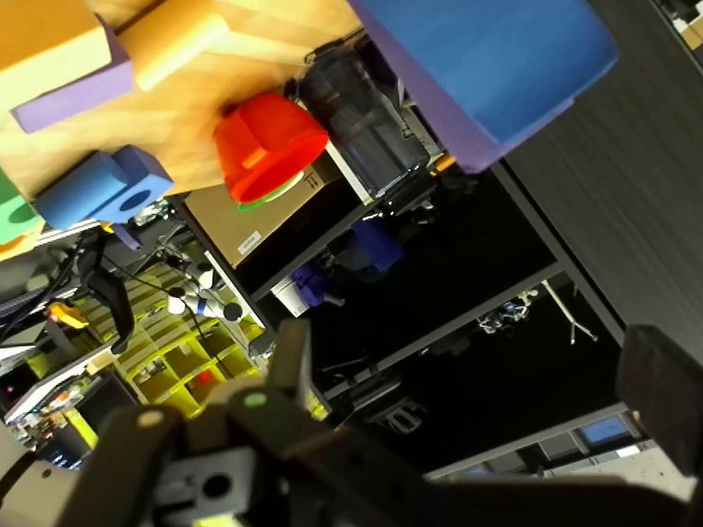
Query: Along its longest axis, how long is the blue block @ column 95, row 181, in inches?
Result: 3.2 in
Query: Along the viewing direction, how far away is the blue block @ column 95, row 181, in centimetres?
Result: 52.1 cm
